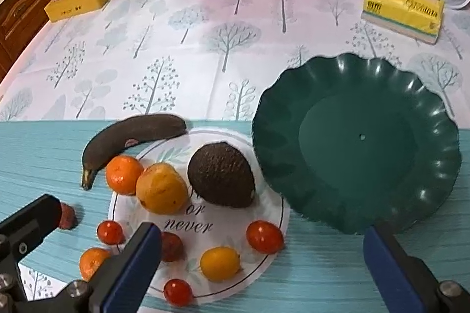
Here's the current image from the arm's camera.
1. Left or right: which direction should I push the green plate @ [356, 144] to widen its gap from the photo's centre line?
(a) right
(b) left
a
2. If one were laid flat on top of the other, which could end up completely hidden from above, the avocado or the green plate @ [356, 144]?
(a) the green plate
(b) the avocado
b
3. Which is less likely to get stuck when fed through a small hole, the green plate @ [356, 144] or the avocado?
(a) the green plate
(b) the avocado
b
